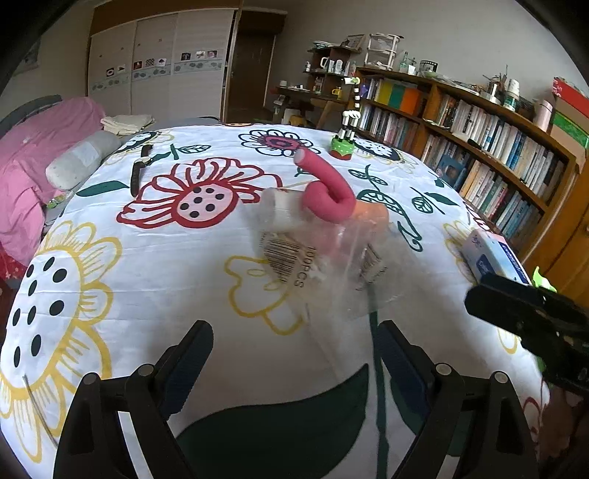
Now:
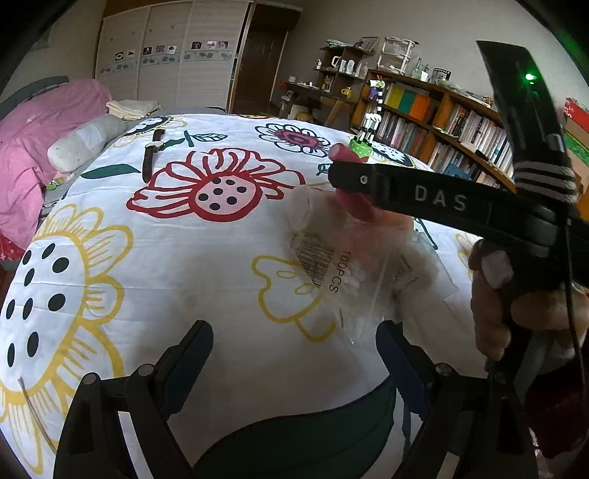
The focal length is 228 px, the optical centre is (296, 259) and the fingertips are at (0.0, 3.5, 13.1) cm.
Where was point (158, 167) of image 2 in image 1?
[144, 182]
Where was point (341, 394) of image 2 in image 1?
[308, 385]
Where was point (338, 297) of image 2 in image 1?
[304, 292]
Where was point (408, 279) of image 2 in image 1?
[376, 271]
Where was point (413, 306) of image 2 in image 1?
[384, 297]
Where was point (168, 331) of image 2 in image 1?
[149, 327]
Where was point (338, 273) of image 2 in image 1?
[303, 269]
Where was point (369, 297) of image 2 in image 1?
[335, 290]
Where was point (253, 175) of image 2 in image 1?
[231, 182]
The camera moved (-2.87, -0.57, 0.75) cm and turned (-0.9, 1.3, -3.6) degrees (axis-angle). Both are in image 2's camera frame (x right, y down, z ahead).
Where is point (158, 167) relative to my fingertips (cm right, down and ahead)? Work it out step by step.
Same point in image 1: (144, 182)
Lens distortion: too large to triangulate
Depth ≈ 22.8 cm
Right of the camera ≈ -17.2 cm
Down from the camera ≈ -11.4 cm
Offset = (right, down, depth) − fingertips = (-17.2, -11.4, 22.8) − (0.0, 3.5, 13.1) = (-17.2, -14.9, 9.7) cm
Would the fingertips close on that exact spot? no
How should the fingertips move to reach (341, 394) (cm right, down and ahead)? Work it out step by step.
Same point in image 1: (308, 385)
Lens distortion: too large to triangulate
Depth ≈ 12.2 cm
Right of the camera ≈ 2.8 cm
Down from the camera ≈ 8.3 cm
Offset = (right, down, depth) − fingertips = (2.8, 8.3, 12.2) − (0.0, 3.5, 13.1) = (2.8, 4.8, -0.9) cm
Would the fingertips close on that exact spot? no
